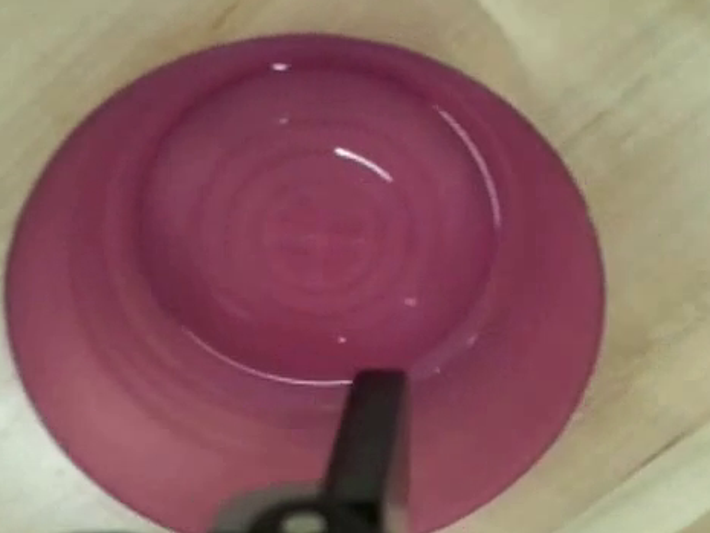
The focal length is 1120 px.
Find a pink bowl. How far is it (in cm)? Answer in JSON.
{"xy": [304, 213], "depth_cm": 26.3}
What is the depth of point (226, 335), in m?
0.274
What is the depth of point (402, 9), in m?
0.245
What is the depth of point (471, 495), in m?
0.250
